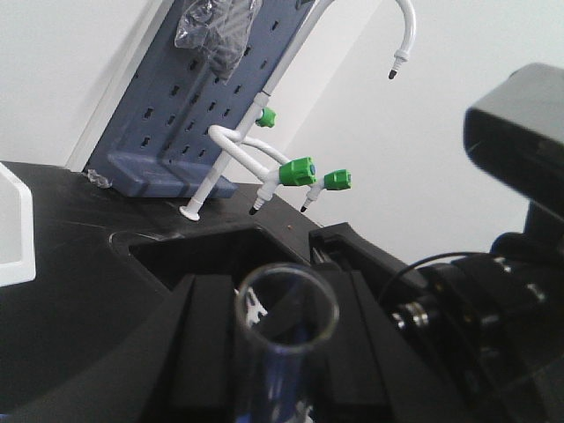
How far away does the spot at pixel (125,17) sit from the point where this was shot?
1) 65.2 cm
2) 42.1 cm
1
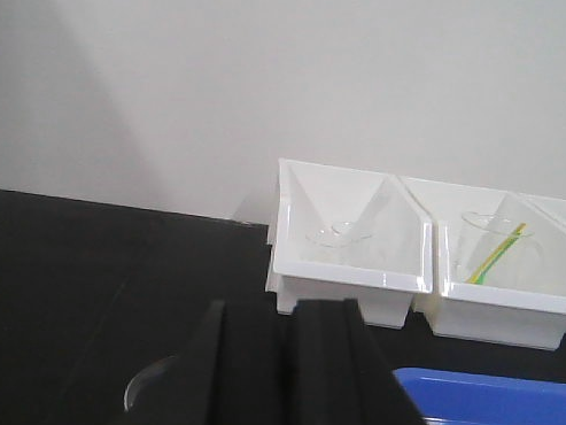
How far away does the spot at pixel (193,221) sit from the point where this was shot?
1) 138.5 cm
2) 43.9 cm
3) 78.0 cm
3
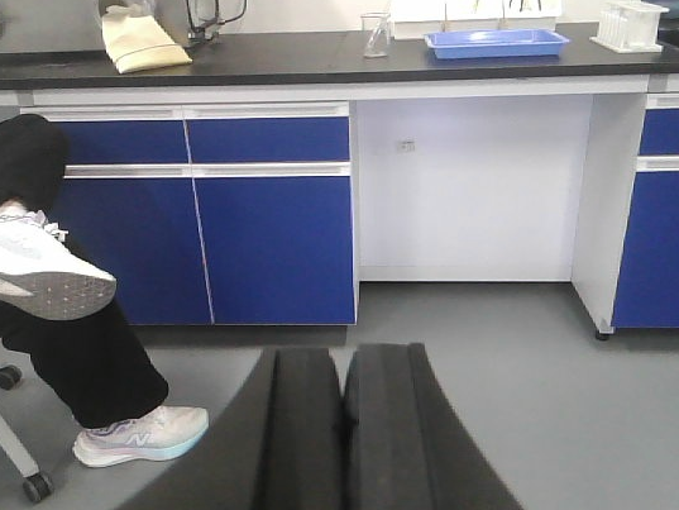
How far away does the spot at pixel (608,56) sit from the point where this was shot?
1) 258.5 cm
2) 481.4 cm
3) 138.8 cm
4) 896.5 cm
3
